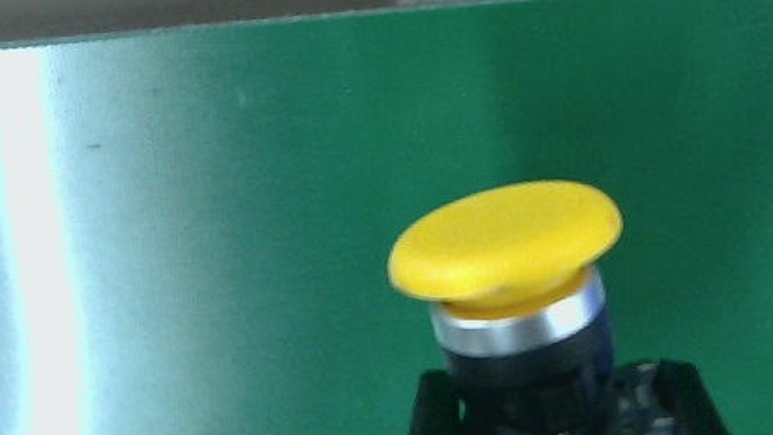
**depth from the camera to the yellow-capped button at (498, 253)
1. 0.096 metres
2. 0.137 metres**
2. 0.137 metres

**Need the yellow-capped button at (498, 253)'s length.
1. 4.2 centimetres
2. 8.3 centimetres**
1. 4.2 centimetres

